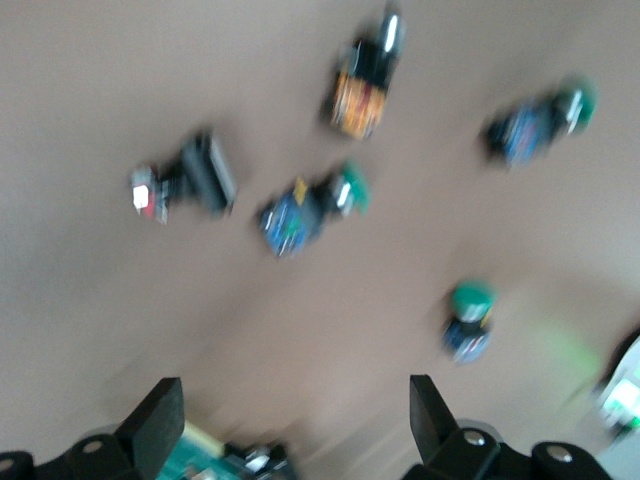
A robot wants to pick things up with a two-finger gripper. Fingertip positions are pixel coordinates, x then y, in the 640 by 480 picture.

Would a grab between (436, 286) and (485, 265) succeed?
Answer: No

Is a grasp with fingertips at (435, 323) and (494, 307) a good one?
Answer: Yes

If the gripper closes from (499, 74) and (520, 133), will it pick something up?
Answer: No

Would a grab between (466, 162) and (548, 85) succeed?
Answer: No

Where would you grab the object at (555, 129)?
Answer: [[490, 157], [572, 84]]

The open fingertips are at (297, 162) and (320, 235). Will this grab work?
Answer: Yes

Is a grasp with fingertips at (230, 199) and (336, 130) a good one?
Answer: No

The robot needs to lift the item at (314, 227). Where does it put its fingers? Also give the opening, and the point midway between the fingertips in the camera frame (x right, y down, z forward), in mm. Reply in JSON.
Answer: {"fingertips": [[255, 232], [351, 160]], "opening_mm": 90, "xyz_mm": [-14, -34, 290]}

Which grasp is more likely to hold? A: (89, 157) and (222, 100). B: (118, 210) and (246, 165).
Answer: B

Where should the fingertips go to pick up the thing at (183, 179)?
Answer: [[145, 148], [228, 213]]

